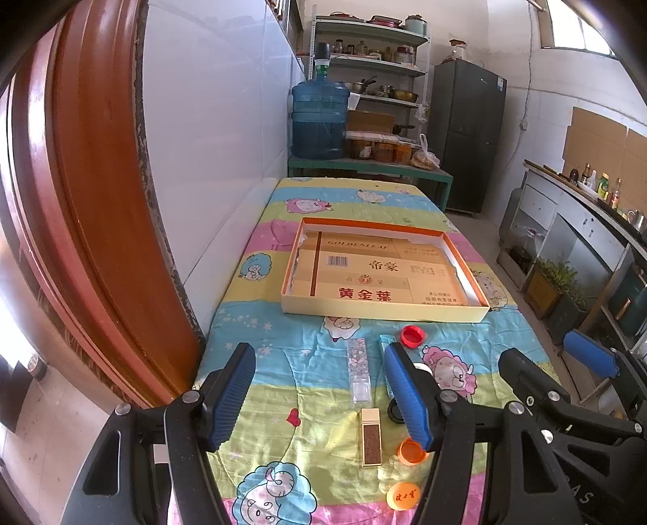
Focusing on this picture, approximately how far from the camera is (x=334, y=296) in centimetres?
35.0

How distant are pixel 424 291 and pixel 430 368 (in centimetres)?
13.9

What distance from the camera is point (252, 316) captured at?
0.316 meters

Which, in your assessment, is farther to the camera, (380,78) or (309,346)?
(380,78)

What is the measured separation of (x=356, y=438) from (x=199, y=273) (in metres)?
0.255

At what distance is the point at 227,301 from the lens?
334 mm

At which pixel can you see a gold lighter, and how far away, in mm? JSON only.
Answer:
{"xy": [370, 437], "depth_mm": 190}

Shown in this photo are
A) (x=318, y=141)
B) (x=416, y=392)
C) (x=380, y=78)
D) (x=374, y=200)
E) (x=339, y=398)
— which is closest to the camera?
(x=416, y=392)

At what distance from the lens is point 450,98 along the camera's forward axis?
4.574 ft

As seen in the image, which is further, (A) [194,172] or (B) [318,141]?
(B) [318,141]

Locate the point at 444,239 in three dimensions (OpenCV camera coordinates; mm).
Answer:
(257, -89, 467)

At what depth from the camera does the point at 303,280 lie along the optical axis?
1.227ft

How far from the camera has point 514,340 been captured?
0.953 ft

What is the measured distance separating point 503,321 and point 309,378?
32.1cm

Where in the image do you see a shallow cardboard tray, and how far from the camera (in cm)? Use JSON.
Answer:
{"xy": [380, 313], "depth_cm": 31.3}

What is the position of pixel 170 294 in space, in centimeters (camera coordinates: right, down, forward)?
(-15.3, 1.3, 22.1)

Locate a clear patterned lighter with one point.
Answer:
[359,370]

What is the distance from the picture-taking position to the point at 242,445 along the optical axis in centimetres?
18.8

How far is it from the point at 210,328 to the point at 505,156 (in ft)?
8.581

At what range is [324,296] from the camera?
1.148ft
